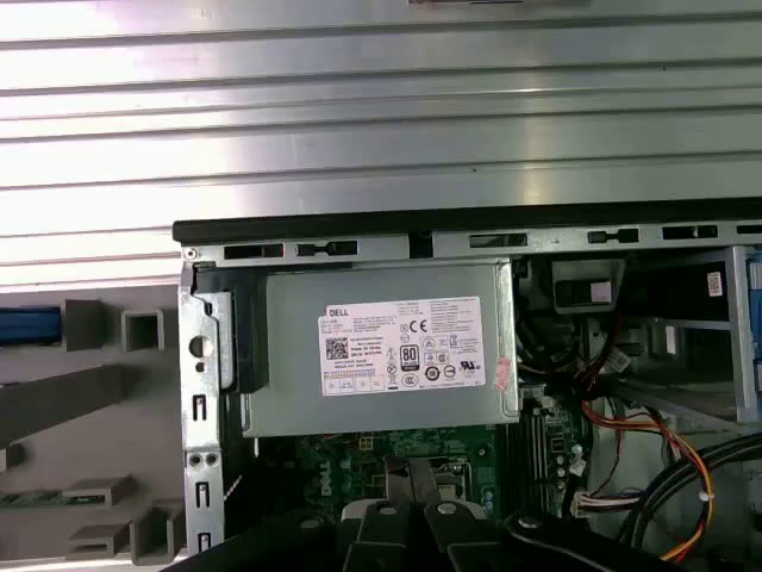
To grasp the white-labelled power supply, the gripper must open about 0.076 m.
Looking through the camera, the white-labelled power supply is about 0.222 m away.
